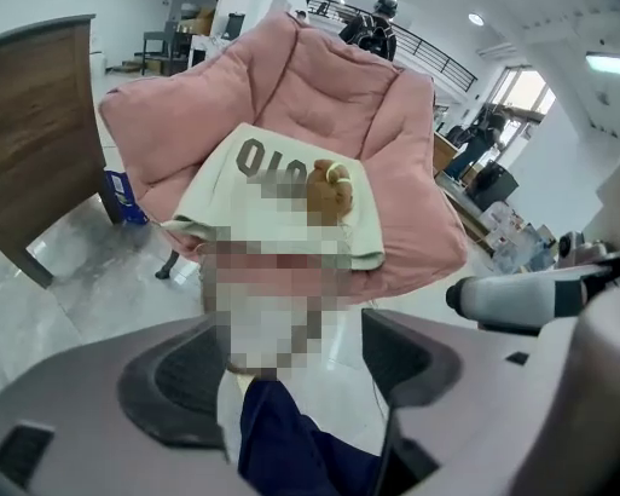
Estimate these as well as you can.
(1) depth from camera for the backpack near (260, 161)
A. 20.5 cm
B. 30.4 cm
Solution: B. 30.4 cm
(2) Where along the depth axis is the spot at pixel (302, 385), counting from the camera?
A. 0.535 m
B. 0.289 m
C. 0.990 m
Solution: A. 0.535 m
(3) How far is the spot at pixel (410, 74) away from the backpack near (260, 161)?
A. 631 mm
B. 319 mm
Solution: A. 631 mm
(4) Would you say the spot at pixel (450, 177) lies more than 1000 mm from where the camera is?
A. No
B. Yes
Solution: B. Yes
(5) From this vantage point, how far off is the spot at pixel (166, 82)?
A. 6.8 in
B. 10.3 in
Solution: A. 6.8 in
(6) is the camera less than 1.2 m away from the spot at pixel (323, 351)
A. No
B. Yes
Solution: B. Yes
